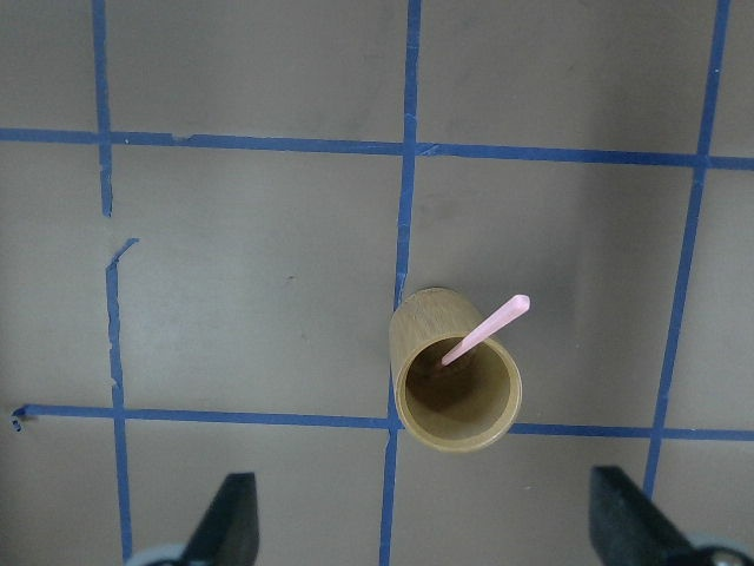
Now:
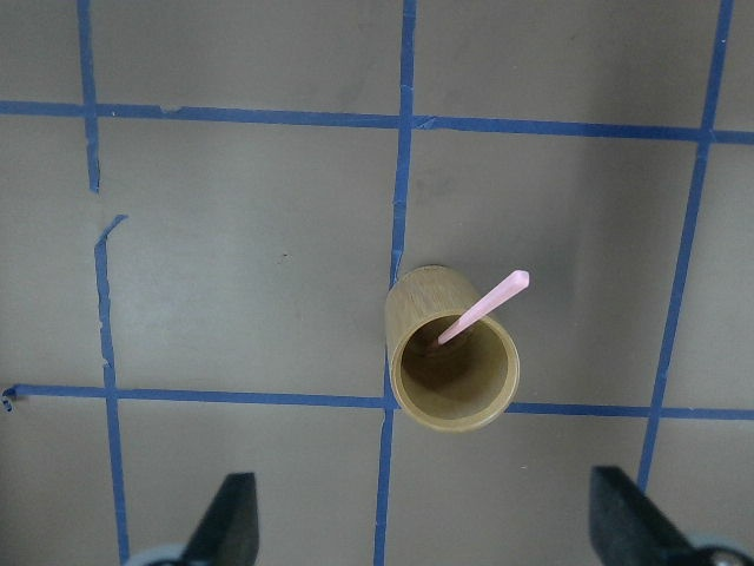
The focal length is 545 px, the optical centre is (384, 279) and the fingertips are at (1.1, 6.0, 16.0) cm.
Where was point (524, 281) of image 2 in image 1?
[525, 305]
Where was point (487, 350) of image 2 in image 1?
[489, 372]
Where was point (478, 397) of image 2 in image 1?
[481, 418]
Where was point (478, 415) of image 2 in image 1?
[482, 436]
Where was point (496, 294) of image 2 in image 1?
[498, 317]
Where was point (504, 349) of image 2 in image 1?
[507, 371]
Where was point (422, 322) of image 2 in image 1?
[426, 344]
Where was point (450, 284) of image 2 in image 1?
[453, 306]
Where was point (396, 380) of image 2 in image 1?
[400, 401]
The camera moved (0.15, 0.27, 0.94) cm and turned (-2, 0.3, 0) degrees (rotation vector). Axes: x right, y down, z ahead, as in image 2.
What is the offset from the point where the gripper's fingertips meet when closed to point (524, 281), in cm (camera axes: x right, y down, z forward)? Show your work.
In image 1: (525, 305)
Lens distortion: small
Without the rotation = (525, 305) rotated by (2, -0.3, 0) degrees = (522, 286)
Parallax in y = 286 - 281 = 5 px, too small to triangulate
Depth ≈ 23.6 cm
Right of the camera = (x - centre x) * depth / focal length = (524 - 384) * 23.6 / 545 = 6.1 cm
Down from the camera = (y - centre y) * depth / focal length = (281 - 279) * 23.6 / 545 = 0.1 cm
Offset = (right, down, depth) - fingertips = (6.1, 0.1, 23.6) - (1.1, 6.0, 16.0) = (5.0, -5.9, 7.6) cm
Would the fingertips close on that exact spot? no
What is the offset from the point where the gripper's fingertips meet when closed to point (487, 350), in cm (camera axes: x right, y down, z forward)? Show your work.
In image 1: (489, 372)
Lens distortion: small
Without the rotation = (489, 372) rotated by (2, -0.3, 0) degrees = (485, 352)
Parallax in x = 485 - 487 = -2 px, too small to triangulate
Depth ≈ 38.6 cm
Right of the camera = (x - centre x) * depth / focal length = (487 - 384) * 38.6 / 545 = 7.3 cm
Down from the camera = (y - centre y) * depth / focal length = (350 - 279) * 38.6 / 545 = 5.0 cm
Offset = (right, down, depth) - fingertips = (7.3, 5.0, 38.6) - (1.1, 6.0, 16.0) = (6.2, -1.0, 22.6) cm
Would the fingertips close on that exact spot? no
